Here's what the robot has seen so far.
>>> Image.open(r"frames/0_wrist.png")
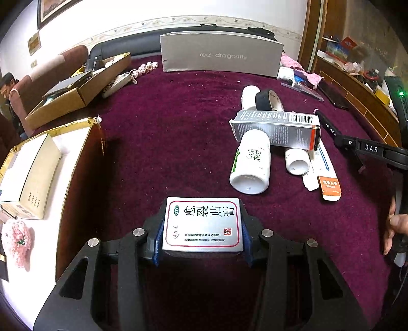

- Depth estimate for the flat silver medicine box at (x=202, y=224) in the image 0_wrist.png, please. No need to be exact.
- 3 in
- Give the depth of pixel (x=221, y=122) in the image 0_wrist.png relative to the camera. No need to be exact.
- 8 in
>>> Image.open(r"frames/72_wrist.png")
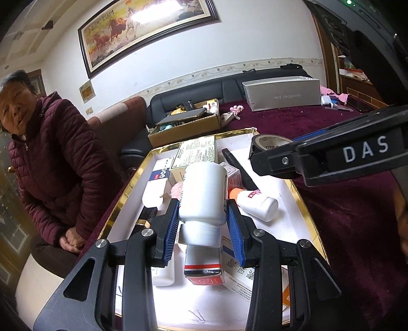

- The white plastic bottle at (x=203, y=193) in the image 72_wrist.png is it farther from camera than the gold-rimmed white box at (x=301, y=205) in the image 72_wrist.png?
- No
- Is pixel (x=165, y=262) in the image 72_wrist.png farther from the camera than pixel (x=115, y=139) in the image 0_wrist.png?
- No
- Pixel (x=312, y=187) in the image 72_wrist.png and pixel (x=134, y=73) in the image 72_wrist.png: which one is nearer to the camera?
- Pixel (x=312, y=187) in the image 72_wrist.png
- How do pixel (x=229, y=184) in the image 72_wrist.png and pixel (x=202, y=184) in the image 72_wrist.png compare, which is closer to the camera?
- Pixel (x=202, y=184) in the image 72_wrist.png
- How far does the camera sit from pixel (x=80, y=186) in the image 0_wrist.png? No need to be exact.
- 4 in
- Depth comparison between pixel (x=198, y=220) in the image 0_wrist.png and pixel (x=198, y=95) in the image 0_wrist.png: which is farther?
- Pixel (x=198, y=95) in the image 0_wrist.png
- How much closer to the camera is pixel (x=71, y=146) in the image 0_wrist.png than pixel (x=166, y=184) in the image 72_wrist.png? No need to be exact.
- 3 in
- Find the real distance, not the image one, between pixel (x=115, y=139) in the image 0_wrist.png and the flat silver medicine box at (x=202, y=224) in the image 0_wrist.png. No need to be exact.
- 6 in
